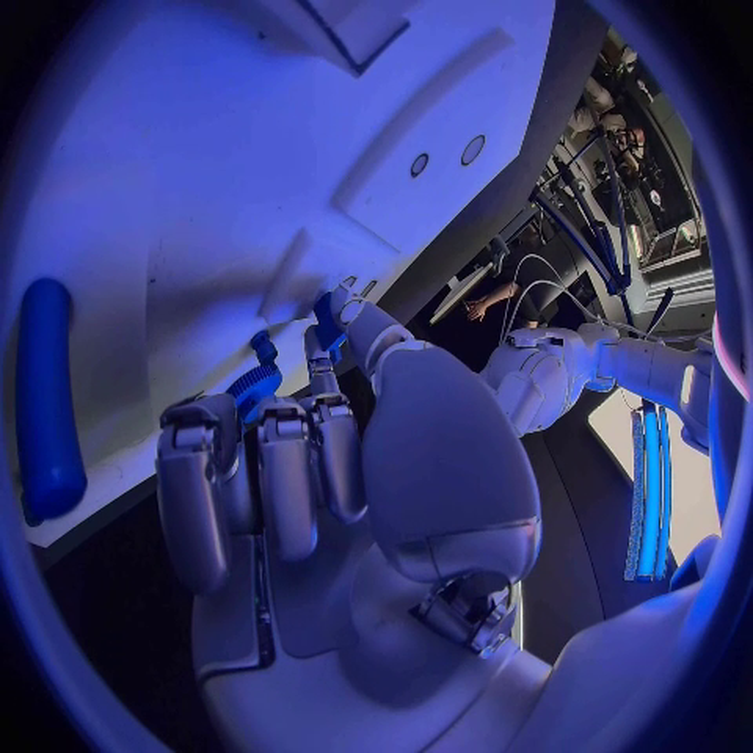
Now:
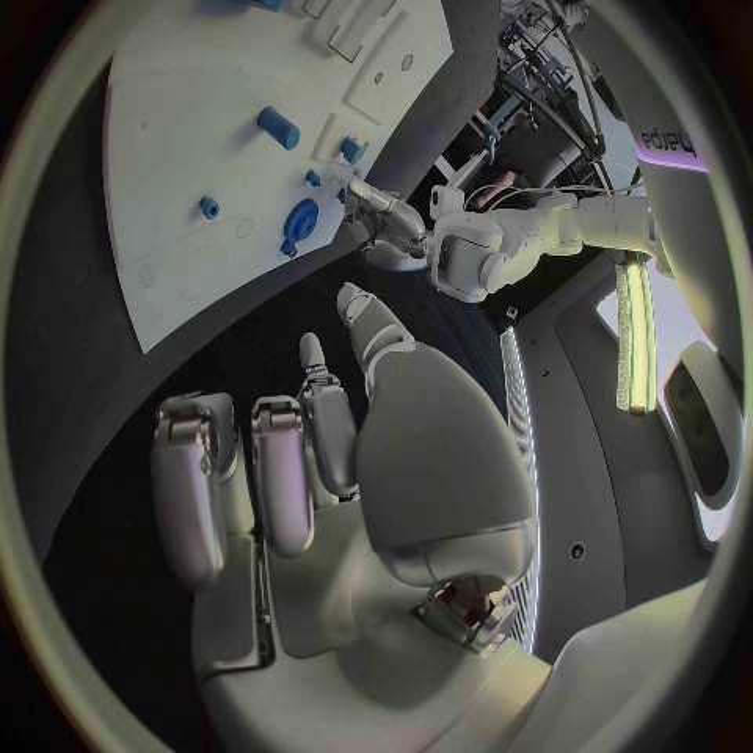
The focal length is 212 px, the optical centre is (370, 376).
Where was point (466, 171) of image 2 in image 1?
[470, 283]
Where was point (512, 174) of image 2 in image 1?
[514, 286]
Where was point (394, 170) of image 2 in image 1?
[404, 298]
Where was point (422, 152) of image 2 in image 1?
[440, 276]
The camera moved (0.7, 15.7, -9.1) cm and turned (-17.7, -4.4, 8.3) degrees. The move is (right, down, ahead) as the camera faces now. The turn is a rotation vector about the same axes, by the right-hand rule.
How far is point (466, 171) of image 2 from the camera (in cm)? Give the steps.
Same point in image 1: (470, 283)
Lens distortion: too large to triangulate
Depth by eye ≈ 117.0 cm
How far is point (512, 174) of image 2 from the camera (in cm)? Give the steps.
Same point in image 1: (514, 286)
Lens distortion: too large to triangulate
Depth by eye ≈ 115.4 cm
